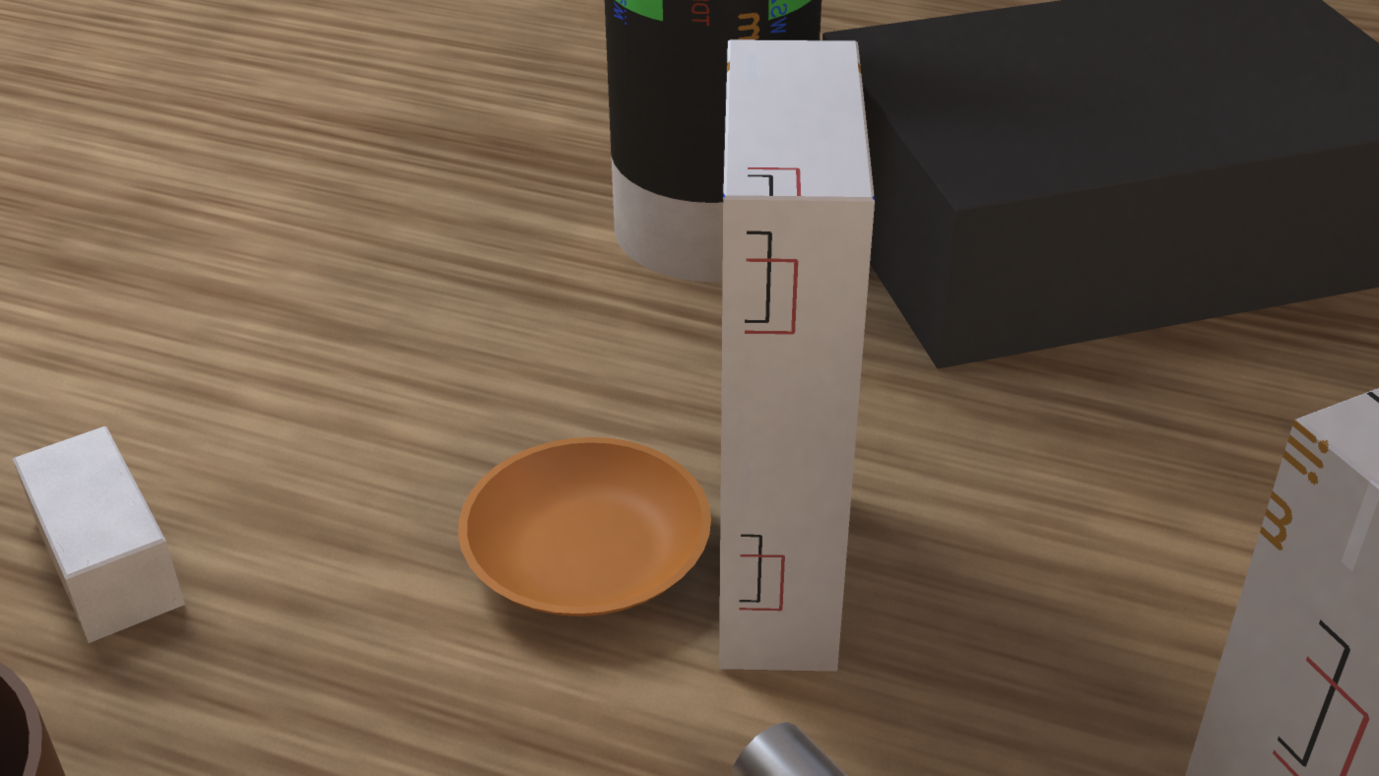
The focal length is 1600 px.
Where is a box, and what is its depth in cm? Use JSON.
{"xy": [790, 346], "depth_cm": 43.2}
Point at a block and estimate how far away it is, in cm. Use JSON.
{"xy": [99, 533], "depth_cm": 52.2}
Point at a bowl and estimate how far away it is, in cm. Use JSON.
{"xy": [584, 526], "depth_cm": 56.3}
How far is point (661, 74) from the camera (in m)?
0.627
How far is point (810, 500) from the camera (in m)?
0.468
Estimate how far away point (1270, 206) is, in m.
0.630
